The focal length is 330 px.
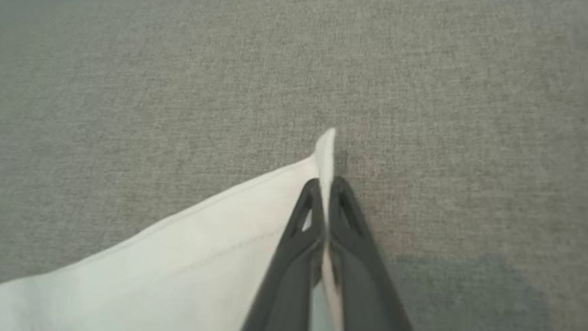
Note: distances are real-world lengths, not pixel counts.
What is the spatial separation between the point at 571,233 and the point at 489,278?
0.078 ft

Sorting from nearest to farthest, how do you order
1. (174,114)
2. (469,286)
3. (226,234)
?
(469,286) < (226,234) < (174,114)

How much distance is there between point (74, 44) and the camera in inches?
7.04

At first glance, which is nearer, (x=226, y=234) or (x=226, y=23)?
(x=226, y=234)

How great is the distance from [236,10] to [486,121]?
117 mm

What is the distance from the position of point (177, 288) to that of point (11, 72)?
0.561 ft

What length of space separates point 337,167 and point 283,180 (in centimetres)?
1.7

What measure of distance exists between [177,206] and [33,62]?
0.141 metres

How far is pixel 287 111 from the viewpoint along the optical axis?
0.117 metres

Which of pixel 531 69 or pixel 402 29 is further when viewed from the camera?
pixel 402 29

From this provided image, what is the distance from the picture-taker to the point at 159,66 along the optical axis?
14.9 centimetres

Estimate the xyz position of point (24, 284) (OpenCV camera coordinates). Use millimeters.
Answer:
(-91, 40, 115)

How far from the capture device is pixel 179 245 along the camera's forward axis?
4.21 inches

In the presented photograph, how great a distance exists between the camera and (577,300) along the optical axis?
2.85 inches

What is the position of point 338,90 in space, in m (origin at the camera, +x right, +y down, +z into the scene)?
(0.016, -0.026, 0.115)

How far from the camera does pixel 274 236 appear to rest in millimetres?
99

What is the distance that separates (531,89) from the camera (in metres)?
0.095

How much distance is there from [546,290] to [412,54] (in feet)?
0.266

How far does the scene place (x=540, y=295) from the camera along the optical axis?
7.5 cm

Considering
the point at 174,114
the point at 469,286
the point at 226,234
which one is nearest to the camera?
the point at 469,286

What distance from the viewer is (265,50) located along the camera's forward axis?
0.438 ft

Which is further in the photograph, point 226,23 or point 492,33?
point 226,23

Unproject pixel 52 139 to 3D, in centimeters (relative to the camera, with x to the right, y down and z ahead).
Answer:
(-10.5, -1.1, 14.8)
